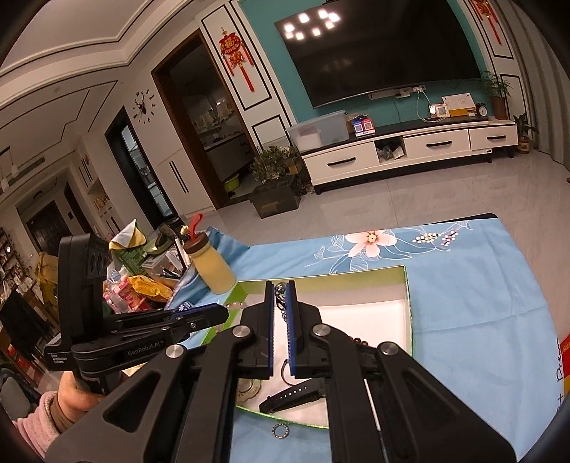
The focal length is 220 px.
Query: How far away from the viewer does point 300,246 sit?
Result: 51.7 cm
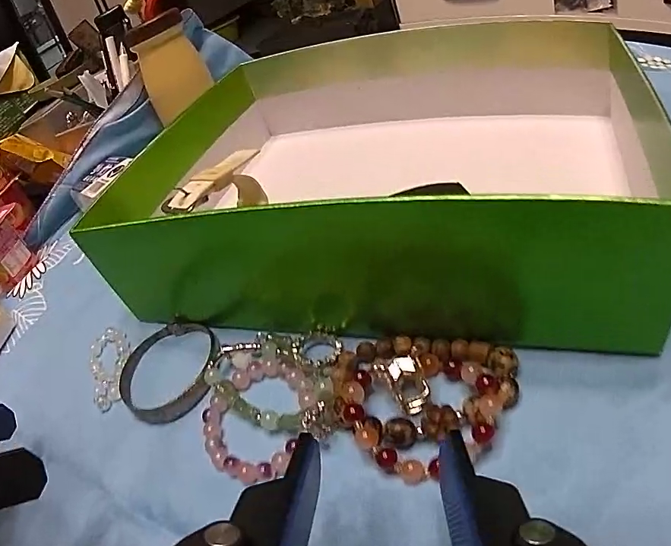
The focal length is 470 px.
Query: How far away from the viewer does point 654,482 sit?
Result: 11.6 cm
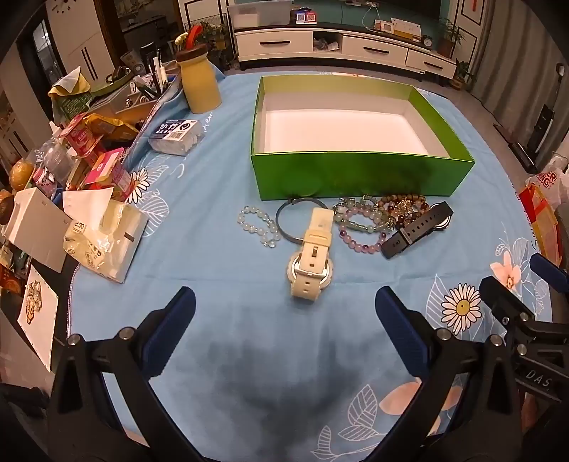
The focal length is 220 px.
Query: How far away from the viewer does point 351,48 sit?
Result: 127.1 cm
